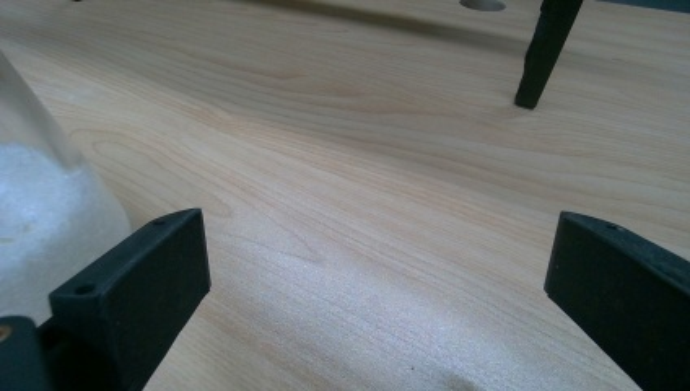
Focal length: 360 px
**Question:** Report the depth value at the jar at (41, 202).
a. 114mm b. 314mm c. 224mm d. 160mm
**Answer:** a

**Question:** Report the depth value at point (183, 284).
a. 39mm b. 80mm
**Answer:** b

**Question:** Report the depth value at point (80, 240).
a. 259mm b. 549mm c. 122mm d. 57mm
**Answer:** c

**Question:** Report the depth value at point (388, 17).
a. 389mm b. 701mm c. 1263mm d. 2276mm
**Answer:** a

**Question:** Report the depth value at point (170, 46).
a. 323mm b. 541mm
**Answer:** a

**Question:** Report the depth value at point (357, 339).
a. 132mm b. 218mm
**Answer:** a

